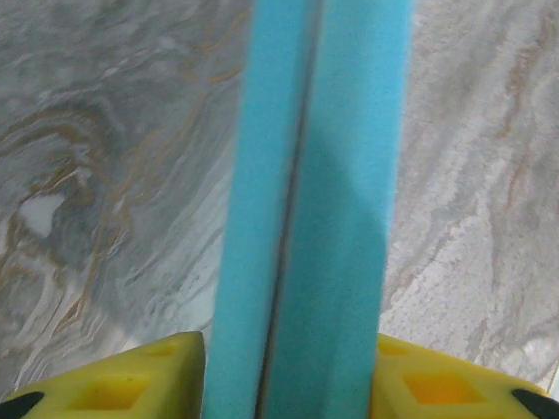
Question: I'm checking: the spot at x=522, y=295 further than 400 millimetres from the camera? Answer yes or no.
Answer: no

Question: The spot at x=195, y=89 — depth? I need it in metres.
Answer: Roughly 0.196 metres.

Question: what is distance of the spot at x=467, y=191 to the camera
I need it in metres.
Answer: Close to 0.218 metres.

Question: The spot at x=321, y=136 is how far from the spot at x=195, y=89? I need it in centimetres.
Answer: approx 14.5 centimetres

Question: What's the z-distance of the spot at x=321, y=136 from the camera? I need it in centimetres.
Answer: Its depth is about 6.8 centimetres.

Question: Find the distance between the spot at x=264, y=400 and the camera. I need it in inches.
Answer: Around 2.6 inches.

